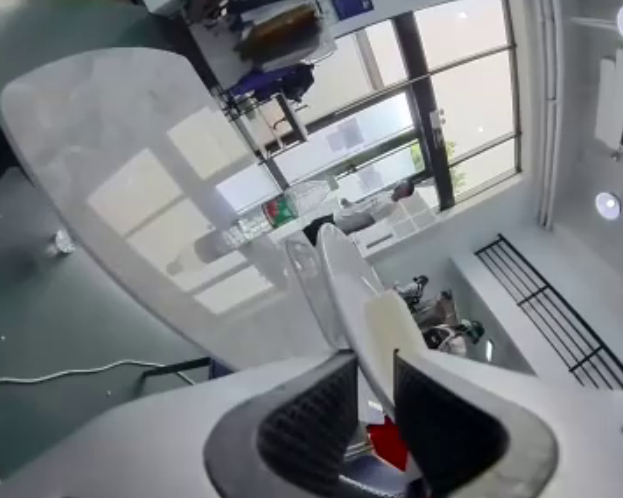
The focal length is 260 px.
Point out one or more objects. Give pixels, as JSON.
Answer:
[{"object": "plate", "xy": [341, 281]}]

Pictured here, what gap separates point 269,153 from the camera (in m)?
3.732

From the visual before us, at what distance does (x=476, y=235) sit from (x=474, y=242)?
0.206m

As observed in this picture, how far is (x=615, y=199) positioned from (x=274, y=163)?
5918 millimetres

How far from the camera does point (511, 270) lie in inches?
182.99

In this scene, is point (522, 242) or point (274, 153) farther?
point (522, 242)

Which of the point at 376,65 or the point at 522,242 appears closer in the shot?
the point at 376,65

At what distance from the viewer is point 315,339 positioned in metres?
0.725

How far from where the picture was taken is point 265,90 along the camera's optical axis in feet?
9.240

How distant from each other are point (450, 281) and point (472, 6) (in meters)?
5.801

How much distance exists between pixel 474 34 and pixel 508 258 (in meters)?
4.614

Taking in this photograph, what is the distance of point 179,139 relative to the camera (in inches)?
20.10

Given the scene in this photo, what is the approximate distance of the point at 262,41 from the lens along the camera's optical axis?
2.358 meters

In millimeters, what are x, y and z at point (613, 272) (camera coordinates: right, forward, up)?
(5923, 3225, -700)

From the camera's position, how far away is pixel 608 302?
307.0 centimetres

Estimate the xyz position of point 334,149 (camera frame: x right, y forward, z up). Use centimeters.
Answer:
(32.6, 403.2, 157.3)

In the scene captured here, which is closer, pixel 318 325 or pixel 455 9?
pixel 318 325

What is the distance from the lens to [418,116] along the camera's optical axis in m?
3.689
